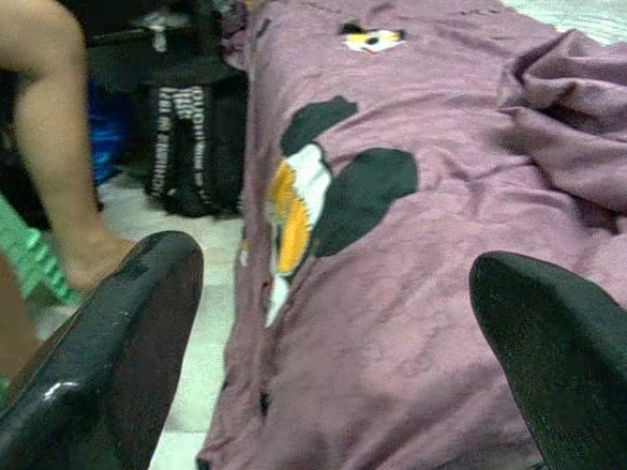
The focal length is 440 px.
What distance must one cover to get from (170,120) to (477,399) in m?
0.96

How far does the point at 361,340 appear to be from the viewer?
22.9 cm

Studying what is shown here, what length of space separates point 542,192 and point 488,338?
20.2 centimetres

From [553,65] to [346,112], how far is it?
19.9cm

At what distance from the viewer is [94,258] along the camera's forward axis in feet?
2.77

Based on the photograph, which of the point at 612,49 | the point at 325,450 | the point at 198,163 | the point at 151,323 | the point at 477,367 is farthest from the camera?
the point at 198,163

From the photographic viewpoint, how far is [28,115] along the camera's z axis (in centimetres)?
74.0

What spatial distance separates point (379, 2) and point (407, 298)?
0.81 meters

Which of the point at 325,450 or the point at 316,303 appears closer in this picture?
the point at 325,450

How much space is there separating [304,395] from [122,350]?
0.21 meters

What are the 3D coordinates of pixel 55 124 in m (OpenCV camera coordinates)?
(-0.449, -0.192, 0.753)

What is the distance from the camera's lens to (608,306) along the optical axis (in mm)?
68

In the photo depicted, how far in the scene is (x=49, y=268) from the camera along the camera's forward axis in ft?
2.76

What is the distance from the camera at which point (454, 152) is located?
32.8cm

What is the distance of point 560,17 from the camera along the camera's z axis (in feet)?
2.57

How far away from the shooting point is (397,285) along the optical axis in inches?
9.51

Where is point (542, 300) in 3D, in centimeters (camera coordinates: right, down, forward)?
(3.9, 1.1, 7.4)

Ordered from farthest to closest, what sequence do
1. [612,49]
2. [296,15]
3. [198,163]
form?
[198,163] > [296,15] > [612,49]

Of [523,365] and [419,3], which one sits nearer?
[523,365]

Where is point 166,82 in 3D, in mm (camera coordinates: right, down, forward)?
(-332, -343, 980)

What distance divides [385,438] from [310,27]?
2.470 feet

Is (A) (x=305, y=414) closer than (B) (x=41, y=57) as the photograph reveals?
Yes

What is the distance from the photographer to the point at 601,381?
60 millimetres
